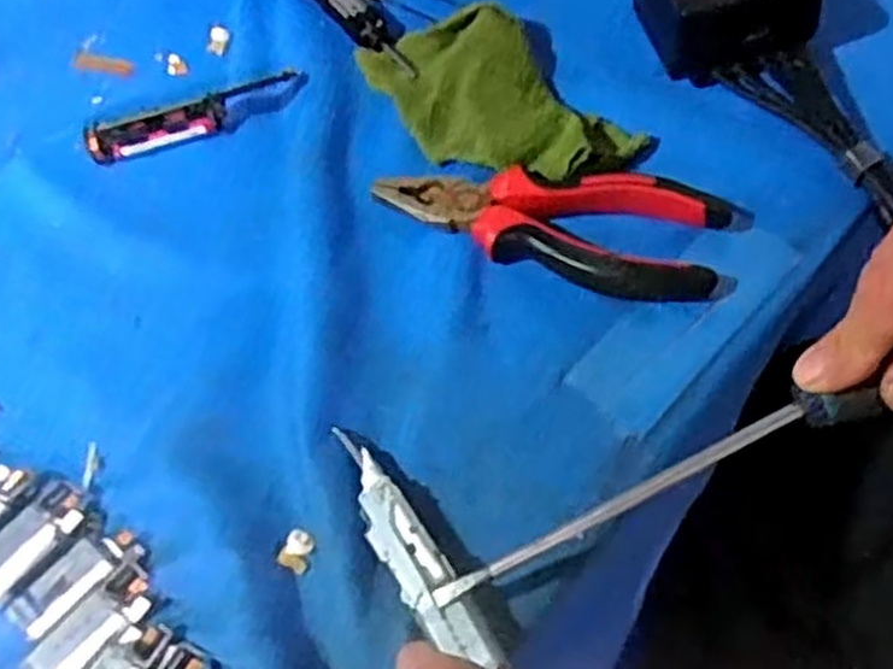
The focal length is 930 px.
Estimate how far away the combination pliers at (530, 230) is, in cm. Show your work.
Opposite edges: (384, 203), (716, 271)
True span across the line of sight ≈ 14.9 cm
Span in the image = √((716 − 384)² + (271 − 203)²) = 339 px
Distance = focal length × true span ÷ span in the image = 930 × 14.9 ÷ 339 = 40.9 cm
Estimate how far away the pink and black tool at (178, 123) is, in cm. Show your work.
Opposite edges: (83, 135), (298, 77)
True span across the line of sight ≈ 11.1 cm
Span in the image = √((298 − 83)² + (135 − 77)²) = 223 px
Distance = focal length × true span ÷ span in the image = 930 × 11.1 ÷ 223 = 46.3 cm
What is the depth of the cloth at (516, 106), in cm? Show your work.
Opposite edges: (354, 54), (653, 148)
True span across the line of sight ≈ 15.4 cm
Span in the image = √((653 − 354)² + (148 − 54)²) = 313 px
Distance = focal length × true span ÷ span in the image = 930 × 15.4 ÷ 313 = 45.8 cm
